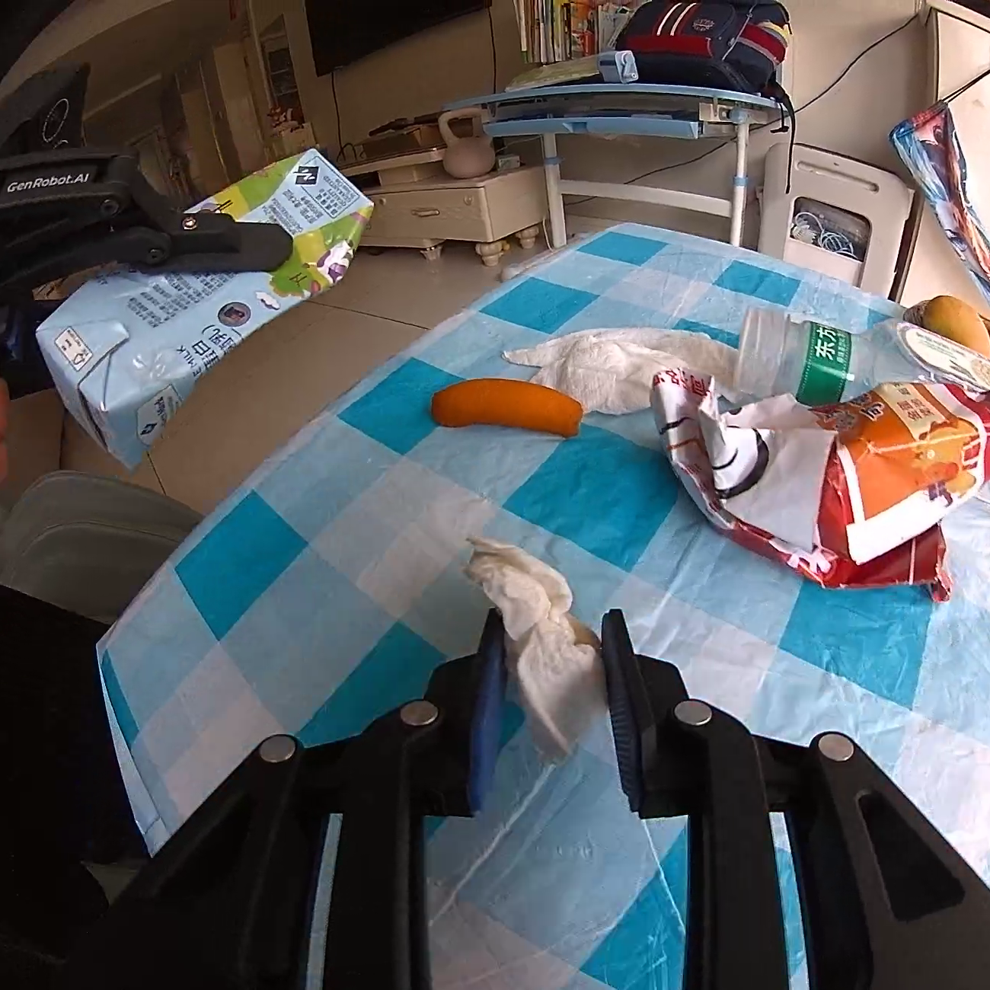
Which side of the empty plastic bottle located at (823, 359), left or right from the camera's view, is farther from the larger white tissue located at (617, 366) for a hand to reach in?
Right
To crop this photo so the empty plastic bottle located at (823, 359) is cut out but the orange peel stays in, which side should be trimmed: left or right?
Right
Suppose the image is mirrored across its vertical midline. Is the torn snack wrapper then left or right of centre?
Left
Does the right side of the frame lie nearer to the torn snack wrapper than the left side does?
Yes
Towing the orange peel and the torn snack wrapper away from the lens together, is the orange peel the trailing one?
No
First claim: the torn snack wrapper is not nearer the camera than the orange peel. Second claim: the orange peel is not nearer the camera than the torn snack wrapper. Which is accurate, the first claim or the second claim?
The second claim
